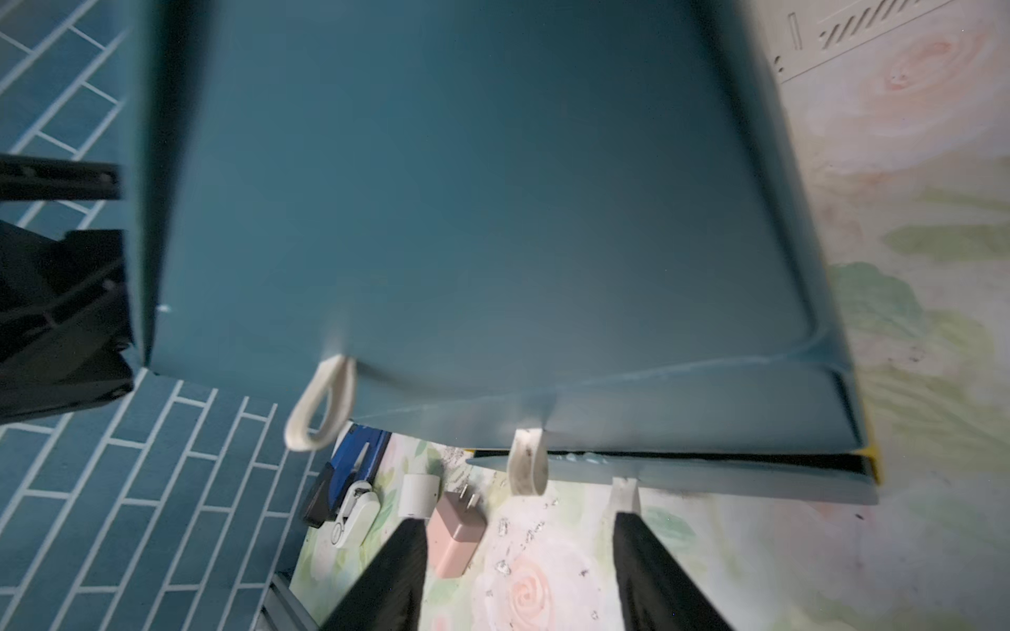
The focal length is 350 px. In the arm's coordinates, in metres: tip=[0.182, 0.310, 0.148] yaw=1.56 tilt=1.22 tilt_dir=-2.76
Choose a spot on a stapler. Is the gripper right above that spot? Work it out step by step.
Stapler: pixel (342, 500)
Where the gripper would land: (713, 552)
Offset right in the picture ≈ -0.401 m
Offset up in the picture ≈ 0.060 m
Picture right, in the arm's axes = (cos(yaw), sin(yaw)) = (cos(1.56), sin(1.56)) = (0.011, 1.000)
Picture up, in the arm's axes = (-sin(yaw), cos(yaw)) = (-1.000, 0.011)
Move = offset right · picture right + offset up · picture up = -0.401 · (0.011, 1.000) + 0.060 · (-1.000, 0.011) = (-0.064, -0.400) m
Target = tip + move = (0.182, 0.310) + (-0.064, -0.400) = (0.118, -0.090) m
Length of the move = √((-0.064)² + (-0.400)²) = 0.405 m
Lined up (within 0.02 m)? 0.405 ≥ 0.02, so no
